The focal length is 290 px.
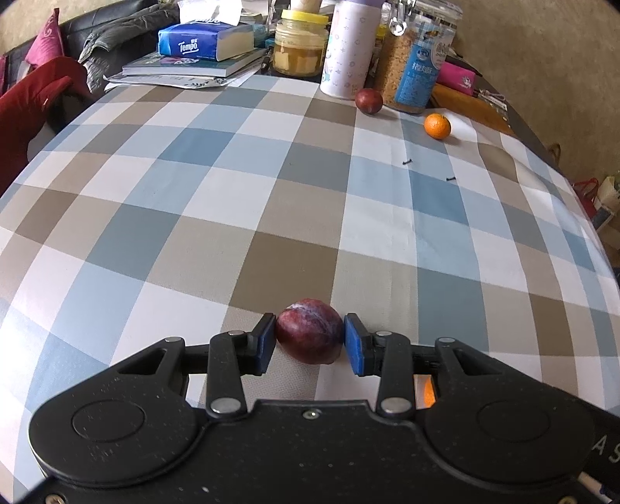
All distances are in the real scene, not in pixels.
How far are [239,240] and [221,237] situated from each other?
0.046ft

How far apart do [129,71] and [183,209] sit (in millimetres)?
413

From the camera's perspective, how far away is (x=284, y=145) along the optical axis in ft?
0.925

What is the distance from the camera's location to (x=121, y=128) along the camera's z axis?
0.915ft

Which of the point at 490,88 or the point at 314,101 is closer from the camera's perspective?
the point at 314,101

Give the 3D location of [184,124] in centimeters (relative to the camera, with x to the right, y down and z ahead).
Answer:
(-14.9, -15.0, 29.0)

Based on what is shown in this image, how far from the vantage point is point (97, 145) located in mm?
255

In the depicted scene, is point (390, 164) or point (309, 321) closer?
point (309, 321)

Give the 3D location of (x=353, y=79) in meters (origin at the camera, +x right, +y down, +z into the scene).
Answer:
(0.057, -0.242, 0.349)

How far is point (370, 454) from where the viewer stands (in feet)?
0.149

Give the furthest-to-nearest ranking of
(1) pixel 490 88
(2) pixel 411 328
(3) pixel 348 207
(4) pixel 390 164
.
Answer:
(1) pixel 490 88 → (4) pixel 390 164 → (3) pixel 348 207 → (2) pixel 411 328

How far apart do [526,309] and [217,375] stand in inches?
10.09

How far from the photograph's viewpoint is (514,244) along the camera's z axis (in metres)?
0.251

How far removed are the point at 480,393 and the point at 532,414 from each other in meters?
0.016

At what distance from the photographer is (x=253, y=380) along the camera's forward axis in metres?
0.151

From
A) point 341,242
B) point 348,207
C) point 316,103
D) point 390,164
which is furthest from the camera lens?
point 316,103

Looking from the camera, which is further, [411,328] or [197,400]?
[411,328]

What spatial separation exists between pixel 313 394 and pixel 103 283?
0.531 ft

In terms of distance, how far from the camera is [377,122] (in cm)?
34.6

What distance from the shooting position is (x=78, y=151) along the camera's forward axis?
0.247 meters

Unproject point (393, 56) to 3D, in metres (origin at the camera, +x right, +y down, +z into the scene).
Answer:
(0.112, -0.270, 0.320)

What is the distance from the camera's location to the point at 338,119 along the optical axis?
0.332 metres

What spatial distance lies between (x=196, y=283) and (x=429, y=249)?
182 millimetres
